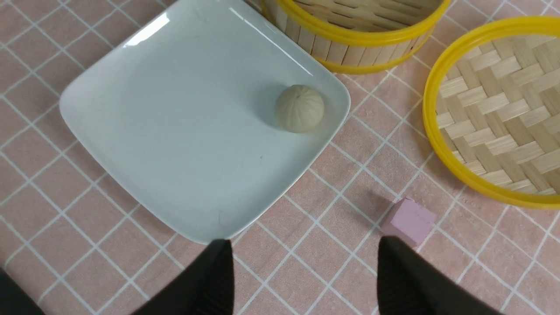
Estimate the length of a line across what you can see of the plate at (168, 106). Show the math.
Physical size ≈ 24.1 cm
Opposite edges: (127, 191), (278, 31)
Apparent size = √((278 - 127)² + (191 - 31)²) = 220 px
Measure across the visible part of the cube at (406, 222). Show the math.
Physical size ≈ 4.0 cm
Opposite edges: (390, 211), (426, 235)
Apparent size = √((426 - 390)² + (235 - 211)²) = 43 px
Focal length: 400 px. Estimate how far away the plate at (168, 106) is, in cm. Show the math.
Distance from the camera = focal length · physical size / apparent size = 400 · 24.1 / 220 = 43.8 cm
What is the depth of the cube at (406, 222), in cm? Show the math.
Distance from the camera = focal length · physical size / apparent size = 400 · 4.0 / 43 = 37.2 cm
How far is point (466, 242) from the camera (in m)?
0.411
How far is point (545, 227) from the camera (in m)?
0.424
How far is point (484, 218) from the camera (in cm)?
42.2
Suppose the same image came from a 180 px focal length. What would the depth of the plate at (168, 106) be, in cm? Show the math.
Distance from the camera = focal length · physical size / apparent size = 180 · 24.1 / 220 = 19.7 cm
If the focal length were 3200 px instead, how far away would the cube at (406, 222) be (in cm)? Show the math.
Distance from the camera = focal length · physical size / apparent size = 3200 · 4.0 / 43 = 297.7 cm
